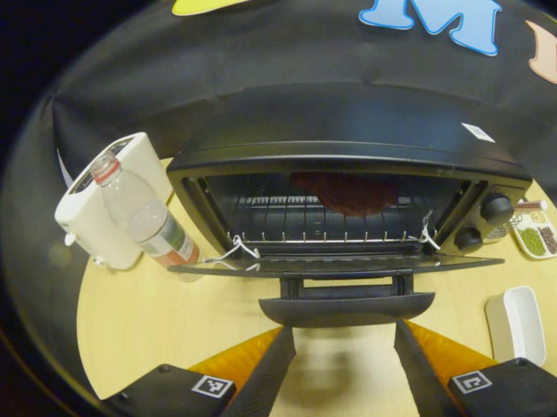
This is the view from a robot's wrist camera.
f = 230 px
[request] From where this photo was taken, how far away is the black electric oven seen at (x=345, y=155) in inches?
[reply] 4.8 inches
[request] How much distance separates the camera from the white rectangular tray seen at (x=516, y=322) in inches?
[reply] 5.4 inches
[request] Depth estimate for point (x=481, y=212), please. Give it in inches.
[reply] 5.3 inches
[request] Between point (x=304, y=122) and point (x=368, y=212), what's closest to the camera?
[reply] point (x=304, y=122)
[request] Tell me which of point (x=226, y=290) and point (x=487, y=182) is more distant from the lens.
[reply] point (x=226, y=290)
